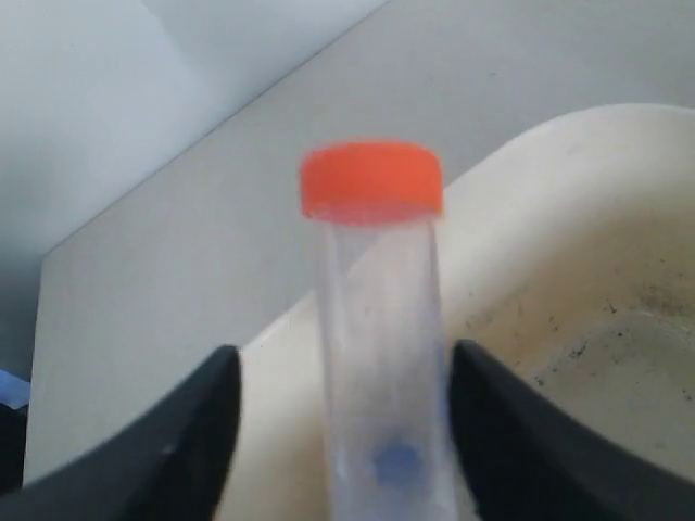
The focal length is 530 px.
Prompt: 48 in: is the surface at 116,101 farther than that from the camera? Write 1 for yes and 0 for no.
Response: 0

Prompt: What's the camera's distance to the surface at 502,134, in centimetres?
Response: Roughly 43.8 cm.

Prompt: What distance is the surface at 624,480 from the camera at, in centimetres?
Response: Roughly 6.6 cm.

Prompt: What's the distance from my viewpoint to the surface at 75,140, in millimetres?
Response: Roughly 616 mm.

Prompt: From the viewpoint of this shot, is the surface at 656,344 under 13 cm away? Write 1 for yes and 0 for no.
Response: 0

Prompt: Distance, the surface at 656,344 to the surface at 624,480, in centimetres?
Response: Roughly 25.7 cm.

